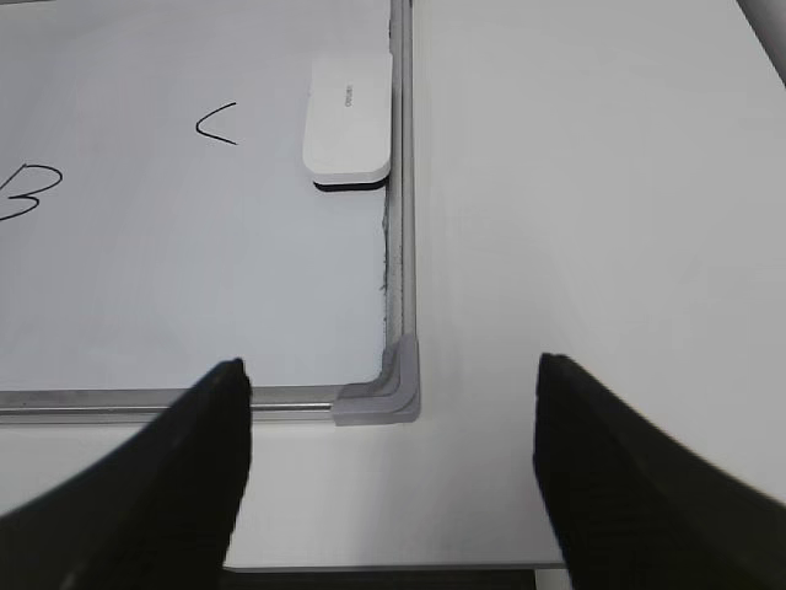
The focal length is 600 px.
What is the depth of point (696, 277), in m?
0.345
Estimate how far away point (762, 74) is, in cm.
44.5
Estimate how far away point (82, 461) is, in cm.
30.0
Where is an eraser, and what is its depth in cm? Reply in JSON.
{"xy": [349, 117], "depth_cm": 42.3}
